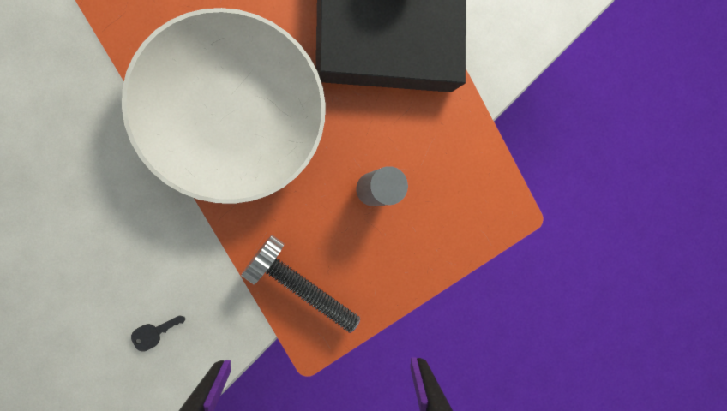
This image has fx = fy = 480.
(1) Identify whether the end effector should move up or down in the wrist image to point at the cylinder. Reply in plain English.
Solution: The answer is up.
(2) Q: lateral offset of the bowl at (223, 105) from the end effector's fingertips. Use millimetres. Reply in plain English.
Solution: 88 mm left, more or less.
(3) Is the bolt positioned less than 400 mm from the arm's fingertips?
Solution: Yep
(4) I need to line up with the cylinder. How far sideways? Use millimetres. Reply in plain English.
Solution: 35 mm right to line up with the cylinder.
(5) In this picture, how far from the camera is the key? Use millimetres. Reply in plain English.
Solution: I'd estimate 363 mm.
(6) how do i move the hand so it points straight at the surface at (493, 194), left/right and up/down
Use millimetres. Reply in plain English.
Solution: Just 140 mm right and 6 mm up.
